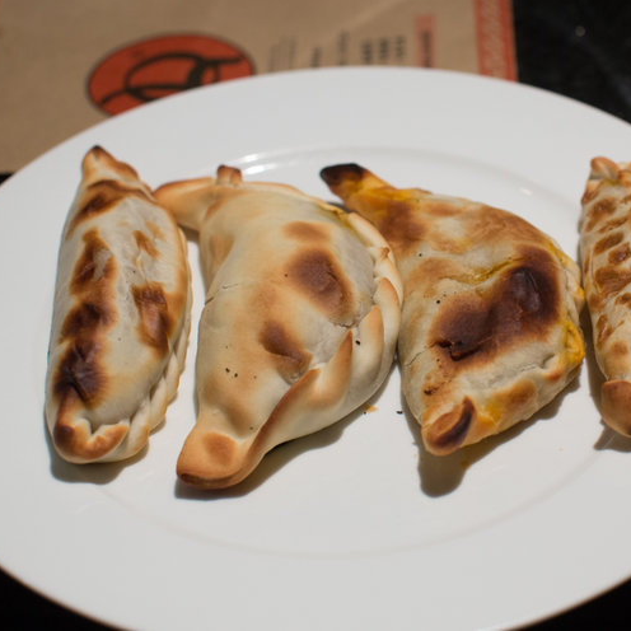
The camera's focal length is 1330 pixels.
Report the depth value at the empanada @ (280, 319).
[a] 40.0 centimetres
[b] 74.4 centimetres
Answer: a
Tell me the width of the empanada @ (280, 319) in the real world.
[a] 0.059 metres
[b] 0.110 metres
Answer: a
